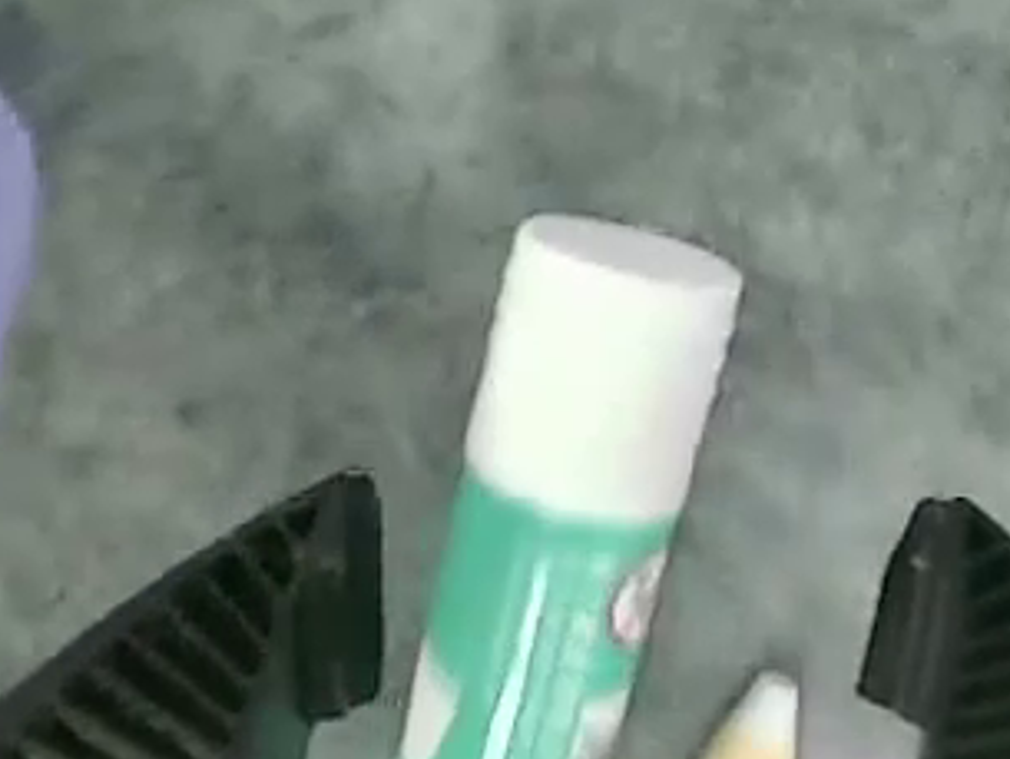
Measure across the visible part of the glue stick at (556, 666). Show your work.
True span ≈ 1.8 cm
Edge pixels: (424, 635), (630, 684)
Span in the image = √((630 − 424)² + (684 − 635)²) = 212 px
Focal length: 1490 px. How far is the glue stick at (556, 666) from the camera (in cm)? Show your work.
Distance from the camera = focal length × true span ÷ span in the image = 1490 × 1.8 ÷ 212 = 12.7 cm
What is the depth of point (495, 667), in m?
0.127
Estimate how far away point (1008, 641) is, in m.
0.108
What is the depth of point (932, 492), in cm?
13.7
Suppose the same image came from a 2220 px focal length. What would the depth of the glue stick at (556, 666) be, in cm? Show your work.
Distance from the camera = focal length × true span ÷ span in the image = 2220 × 1.8 ÷ 212 = 18.8 cm
